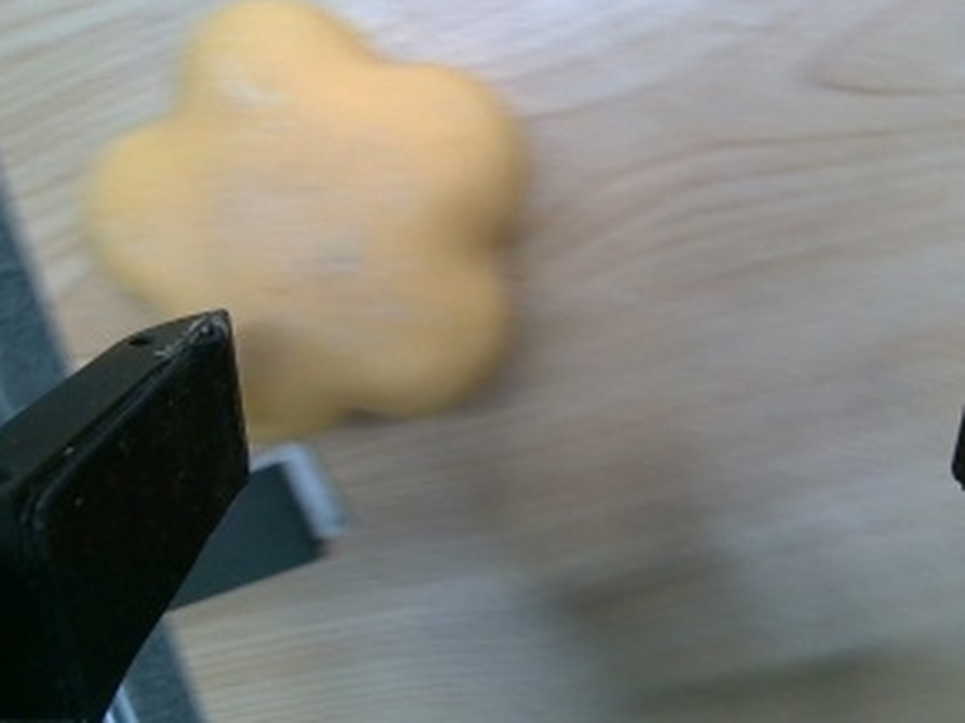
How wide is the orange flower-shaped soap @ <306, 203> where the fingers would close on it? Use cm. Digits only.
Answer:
5.7
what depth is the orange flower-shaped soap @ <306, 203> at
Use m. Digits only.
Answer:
0.096
